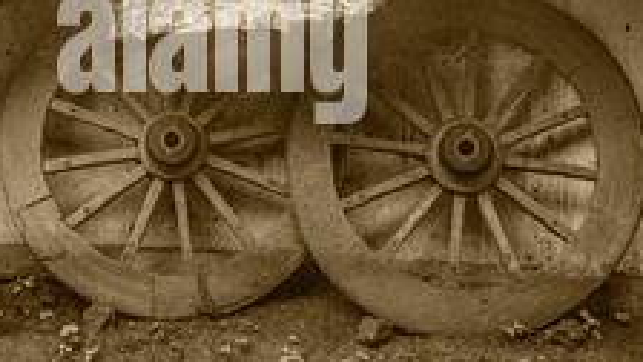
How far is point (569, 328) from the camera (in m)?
5.023
